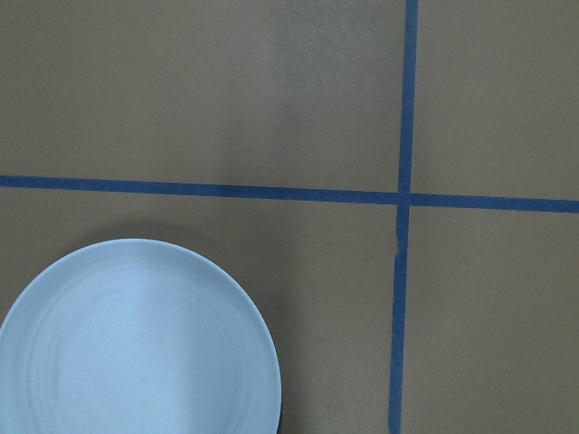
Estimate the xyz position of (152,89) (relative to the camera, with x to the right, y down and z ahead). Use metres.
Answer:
(-0.118, -0.108, 0.357)

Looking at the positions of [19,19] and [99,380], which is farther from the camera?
[19,19]

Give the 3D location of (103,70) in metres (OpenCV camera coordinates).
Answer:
(-0.161, -0.126, 0.360)

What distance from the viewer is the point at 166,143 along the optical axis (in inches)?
13.93

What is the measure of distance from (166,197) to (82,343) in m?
0.14

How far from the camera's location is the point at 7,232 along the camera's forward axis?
0.36 metres

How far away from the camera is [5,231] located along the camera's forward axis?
0.36m

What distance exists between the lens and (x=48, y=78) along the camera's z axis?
1.189 ft

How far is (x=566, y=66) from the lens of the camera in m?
0.34

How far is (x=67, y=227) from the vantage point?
1.167ft

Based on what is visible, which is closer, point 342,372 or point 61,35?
point 342,372

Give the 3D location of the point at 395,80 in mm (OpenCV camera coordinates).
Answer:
(87, -111, 345)

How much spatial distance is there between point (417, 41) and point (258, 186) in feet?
0.59

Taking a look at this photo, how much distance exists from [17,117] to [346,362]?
0.35m

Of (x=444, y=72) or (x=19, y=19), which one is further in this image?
(x=19, y=19)

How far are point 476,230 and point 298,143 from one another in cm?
16.0

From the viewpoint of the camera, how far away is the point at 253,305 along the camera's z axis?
0.31 m

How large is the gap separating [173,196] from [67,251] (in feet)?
0.34

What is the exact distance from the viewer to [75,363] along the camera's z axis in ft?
1.12

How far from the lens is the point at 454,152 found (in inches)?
13.37

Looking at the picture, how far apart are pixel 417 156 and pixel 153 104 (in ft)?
0.74
